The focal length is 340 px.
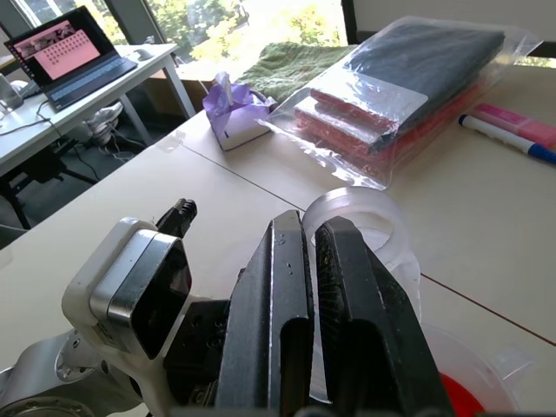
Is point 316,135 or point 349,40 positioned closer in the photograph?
point 316,135

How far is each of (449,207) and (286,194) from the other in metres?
0.193

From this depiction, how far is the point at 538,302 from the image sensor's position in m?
0.271

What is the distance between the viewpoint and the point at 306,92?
1.669 ft

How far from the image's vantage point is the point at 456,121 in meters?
0.453

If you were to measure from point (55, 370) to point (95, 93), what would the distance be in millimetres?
1272

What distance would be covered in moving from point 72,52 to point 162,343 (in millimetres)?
1588

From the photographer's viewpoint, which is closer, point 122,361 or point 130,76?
point 122,361

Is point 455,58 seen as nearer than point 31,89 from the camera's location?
Yes

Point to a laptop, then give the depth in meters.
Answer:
(74,56), 1.369 meters

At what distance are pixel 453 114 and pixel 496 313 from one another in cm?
27.6

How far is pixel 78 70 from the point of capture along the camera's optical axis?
4.559ft

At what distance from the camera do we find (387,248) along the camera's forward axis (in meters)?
0.122

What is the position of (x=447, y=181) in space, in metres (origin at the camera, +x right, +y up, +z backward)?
(0.197, 0.033, -0.386)

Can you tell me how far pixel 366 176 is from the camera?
0.407 meters

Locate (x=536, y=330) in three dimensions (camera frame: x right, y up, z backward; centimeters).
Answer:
(20.0, -9.1, -25.9)

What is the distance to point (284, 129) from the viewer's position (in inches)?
21.74

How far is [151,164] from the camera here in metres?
0.626
